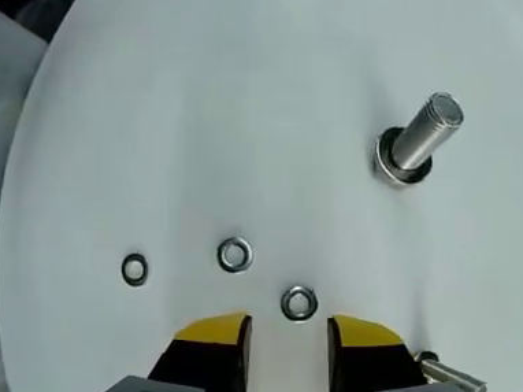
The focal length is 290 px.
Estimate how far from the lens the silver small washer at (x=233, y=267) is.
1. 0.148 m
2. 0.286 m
1
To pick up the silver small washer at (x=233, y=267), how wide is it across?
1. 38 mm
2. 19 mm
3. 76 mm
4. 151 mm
2
